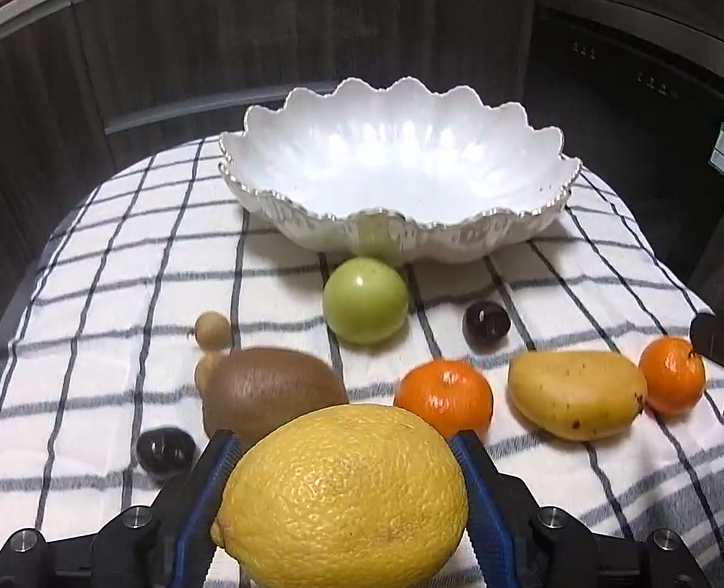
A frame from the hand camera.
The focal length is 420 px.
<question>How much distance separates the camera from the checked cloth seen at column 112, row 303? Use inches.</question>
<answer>It's 10.3 in away.</answer>
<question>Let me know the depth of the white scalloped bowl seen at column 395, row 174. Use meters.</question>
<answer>The depth is 0.382 m.</answer>
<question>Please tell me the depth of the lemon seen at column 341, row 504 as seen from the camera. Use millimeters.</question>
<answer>It's about 70 mm away.</answer>
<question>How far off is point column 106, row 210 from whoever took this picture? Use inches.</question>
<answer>Maybe 14.3 in.</answer>
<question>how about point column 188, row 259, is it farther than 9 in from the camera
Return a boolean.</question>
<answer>true</answer>
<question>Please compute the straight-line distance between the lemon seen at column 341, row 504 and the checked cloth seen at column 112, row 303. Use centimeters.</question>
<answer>Somewhere around 26.3 cm.</answer>
